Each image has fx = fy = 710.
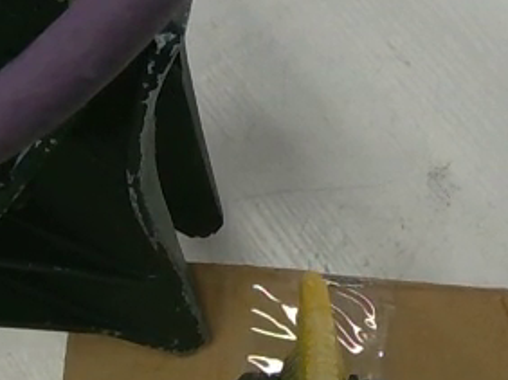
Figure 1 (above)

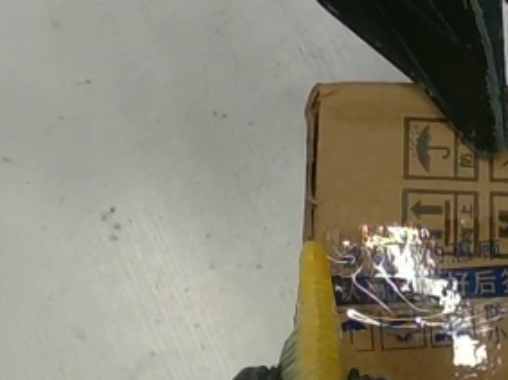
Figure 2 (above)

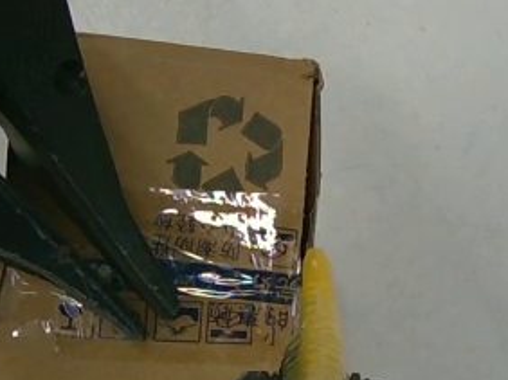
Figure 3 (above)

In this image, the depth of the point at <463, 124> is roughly 47 centimetres.
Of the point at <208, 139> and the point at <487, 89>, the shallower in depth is the point at <208, 139>.
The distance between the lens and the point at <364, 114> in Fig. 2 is 20 centimetres.
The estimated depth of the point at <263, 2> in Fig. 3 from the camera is 47 centimetres.
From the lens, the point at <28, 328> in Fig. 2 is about 49 centimetres away.
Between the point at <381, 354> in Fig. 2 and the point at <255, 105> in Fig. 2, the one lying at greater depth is the point at <255, 105> in Fig. 2.
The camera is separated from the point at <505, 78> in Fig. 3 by 48 centimetres.
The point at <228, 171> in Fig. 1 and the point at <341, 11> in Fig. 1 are 9 centimetres apart.
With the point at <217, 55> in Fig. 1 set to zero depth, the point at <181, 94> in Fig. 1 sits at -11 centimetres.
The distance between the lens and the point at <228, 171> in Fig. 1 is 32 centimetres.
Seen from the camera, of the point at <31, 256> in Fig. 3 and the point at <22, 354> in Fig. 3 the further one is the point at <22, 354> in Fig. 3.
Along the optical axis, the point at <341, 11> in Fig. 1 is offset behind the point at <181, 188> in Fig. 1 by 9 centimetres.
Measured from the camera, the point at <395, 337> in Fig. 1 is 22 centimetres away.
